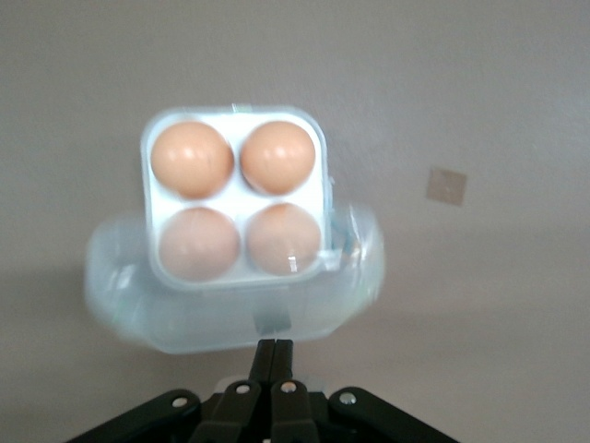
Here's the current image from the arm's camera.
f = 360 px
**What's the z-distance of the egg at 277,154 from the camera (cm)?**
About 18.3 cm

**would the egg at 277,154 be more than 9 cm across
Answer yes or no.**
No

